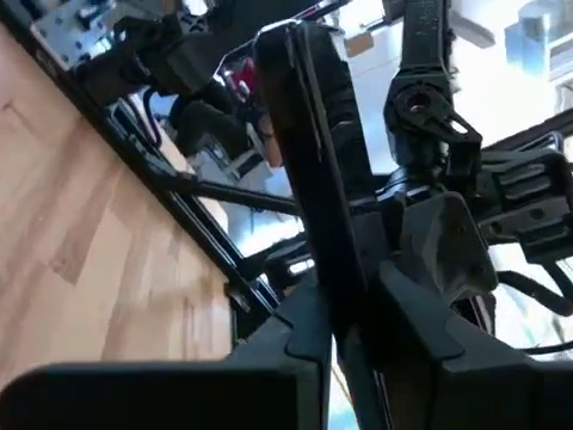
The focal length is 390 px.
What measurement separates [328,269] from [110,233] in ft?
1.219

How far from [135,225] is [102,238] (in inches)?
2.48

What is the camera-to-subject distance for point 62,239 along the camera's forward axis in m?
0.344

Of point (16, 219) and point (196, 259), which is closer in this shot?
point (16, 219)

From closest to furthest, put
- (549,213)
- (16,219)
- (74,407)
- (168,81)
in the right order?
(74,407) < (549,213) < (16,219) < (168,81)

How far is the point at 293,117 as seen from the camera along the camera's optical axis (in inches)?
3.25

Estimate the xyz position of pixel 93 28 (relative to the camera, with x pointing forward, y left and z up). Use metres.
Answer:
(0.499, 0.238, 0.232)

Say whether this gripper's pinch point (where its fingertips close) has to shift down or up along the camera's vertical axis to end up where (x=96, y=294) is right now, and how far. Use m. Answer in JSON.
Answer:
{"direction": "down", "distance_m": 0.050}

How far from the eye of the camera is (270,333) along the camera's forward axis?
0.065 metres

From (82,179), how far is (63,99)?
9.5 cm

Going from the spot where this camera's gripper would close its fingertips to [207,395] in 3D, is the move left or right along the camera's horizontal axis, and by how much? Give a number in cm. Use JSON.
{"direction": "left", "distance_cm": 2.6}

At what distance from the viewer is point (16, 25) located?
406 mm

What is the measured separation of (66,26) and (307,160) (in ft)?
1.612

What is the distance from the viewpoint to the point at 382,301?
0.085 meters

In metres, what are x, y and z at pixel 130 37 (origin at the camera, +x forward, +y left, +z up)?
(0.462, 0.179, 0.205)

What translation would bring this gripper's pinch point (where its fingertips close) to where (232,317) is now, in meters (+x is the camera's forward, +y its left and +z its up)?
(0.473, 0.098, -0.132)

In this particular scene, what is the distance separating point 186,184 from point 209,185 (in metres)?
0.031

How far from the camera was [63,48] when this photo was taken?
44.8cm

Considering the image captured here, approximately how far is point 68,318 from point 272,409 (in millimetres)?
333

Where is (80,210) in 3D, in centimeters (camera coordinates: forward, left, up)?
(38.0, 19.3, 0.4)

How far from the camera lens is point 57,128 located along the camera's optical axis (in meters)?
0.400

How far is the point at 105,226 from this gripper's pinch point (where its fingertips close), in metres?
0.357

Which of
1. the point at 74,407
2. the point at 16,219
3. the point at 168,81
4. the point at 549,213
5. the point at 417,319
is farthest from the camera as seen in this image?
the point at 168,81

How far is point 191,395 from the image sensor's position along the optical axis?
0.035 meters

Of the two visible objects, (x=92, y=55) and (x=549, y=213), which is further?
(x=92, y=55)

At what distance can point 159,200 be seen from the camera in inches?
20.84
